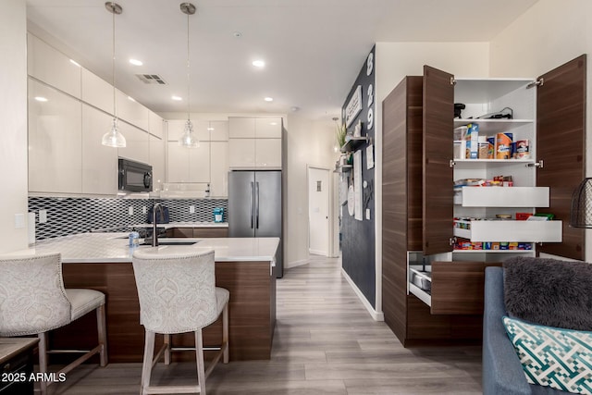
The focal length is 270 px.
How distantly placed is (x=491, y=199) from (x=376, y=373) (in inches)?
62.1

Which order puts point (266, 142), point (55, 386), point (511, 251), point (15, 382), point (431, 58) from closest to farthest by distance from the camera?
point (15, 382) → point (55, 386) → point (511, 251) → point (431, 58) → point (266, 142)

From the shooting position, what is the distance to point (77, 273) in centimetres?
209

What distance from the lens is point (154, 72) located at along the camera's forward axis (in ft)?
11.3

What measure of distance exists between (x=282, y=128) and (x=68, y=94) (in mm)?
2987

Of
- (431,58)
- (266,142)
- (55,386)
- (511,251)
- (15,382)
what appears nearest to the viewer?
(15,382)

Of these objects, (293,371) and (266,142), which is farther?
(266,142)

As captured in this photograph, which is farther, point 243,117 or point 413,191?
point 243,117

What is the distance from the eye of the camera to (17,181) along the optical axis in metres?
2.06

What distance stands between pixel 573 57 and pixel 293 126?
3877 mm

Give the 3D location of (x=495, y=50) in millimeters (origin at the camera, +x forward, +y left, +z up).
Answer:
(2795, -2057, 1518)

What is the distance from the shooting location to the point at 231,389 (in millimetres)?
1863

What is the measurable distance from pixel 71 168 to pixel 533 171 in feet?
13.4

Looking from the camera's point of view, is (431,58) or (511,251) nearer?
(511,251)

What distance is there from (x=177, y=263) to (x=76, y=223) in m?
2.53

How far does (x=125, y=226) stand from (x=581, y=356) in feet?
15.8

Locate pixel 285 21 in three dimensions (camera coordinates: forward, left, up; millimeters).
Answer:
(2484, 98, 1612)

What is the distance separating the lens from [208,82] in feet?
12.3

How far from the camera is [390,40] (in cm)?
283

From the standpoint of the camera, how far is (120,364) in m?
2.13

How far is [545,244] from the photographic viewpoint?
2170 mm

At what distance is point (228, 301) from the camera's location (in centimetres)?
203

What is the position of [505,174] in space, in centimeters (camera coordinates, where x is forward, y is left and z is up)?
(250, -193, 21)
